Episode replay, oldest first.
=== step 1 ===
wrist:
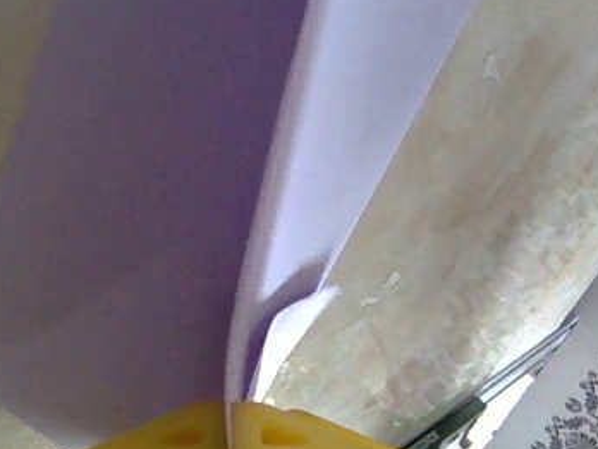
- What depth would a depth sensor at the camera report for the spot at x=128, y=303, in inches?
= 4.5
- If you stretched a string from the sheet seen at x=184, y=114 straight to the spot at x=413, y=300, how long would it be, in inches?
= 6.4
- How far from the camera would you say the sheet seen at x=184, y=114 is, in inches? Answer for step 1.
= 3.8
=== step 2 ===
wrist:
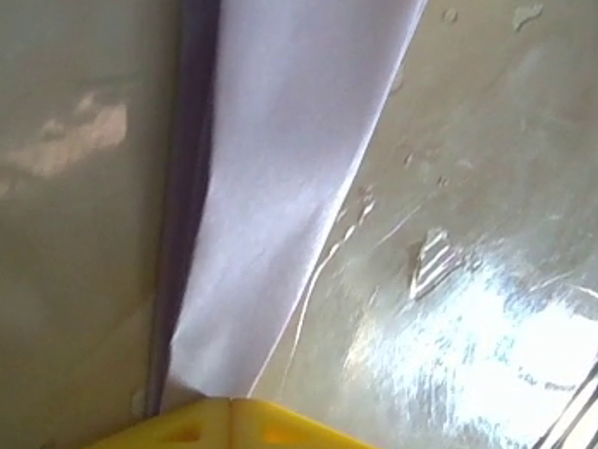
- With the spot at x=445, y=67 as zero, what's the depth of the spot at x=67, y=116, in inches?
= -1.8
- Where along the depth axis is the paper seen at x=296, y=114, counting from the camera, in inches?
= 3.4
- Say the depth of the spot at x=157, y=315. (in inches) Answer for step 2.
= 3.2
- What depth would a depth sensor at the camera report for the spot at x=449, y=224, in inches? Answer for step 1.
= 8.7
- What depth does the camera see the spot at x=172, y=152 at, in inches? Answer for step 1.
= 3.9
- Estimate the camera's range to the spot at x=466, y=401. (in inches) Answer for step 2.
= 6.4
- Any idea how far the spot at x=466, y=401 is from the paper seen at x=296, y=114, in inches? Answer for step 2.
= 4.0
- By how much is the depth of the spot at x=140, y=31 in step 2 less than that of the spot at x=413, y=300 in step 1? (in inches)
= 7.0
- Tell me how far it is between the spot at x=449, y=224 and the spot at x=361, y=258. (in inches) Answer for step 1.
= 1.9
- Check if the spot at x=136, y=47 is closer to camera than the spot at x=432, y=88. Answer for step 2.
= yes
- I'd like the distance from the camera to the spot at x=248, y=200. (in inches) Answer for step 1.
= 4.7
